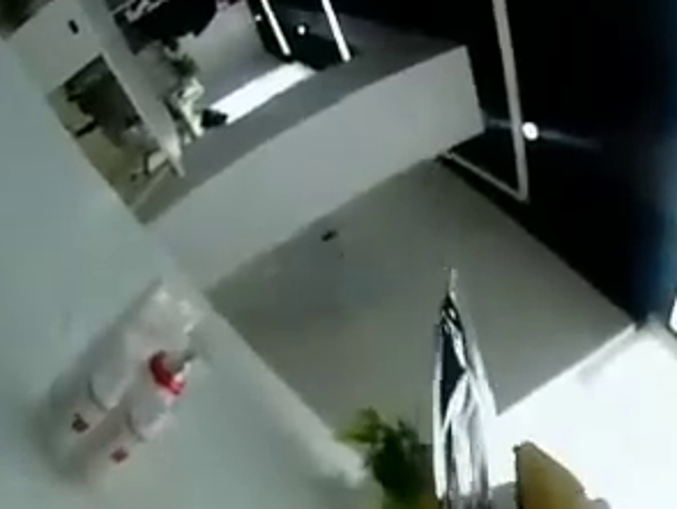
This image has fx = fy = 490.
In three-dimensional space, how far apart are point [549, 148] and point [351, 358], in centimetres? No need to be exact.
203 cm
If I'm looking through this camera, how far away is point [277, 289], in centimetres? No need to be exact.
363 cm
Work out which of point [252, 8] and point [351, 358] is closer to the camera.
point [351, 358]
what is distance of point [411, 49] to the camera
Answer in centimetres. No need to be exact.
302 cm
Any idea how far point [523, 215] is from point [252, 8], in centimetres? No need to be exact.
508 cm
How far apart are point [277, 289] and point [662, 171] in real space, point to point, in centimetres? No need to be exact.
272 cm
